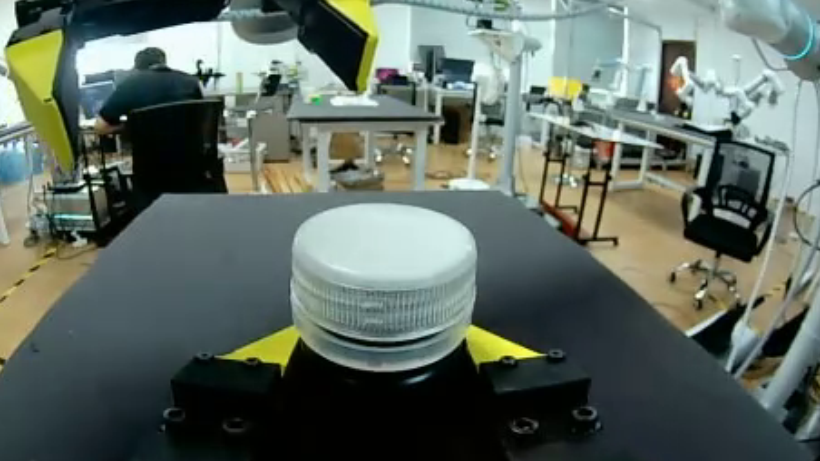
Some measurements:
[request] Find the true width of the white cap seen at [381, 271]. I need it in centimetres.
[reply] 4.2 centimetres
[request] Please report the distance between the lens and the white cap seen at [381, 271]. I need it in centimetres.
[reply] 7.8 centimetres
